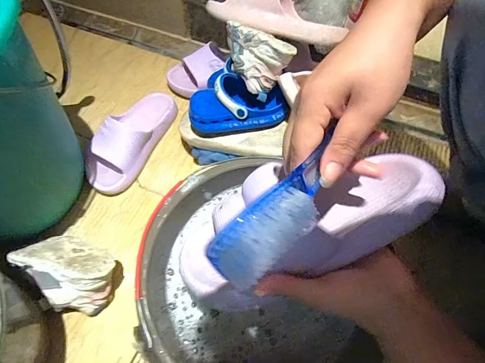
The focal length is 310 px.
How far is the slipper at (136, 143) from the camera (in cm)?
60.3
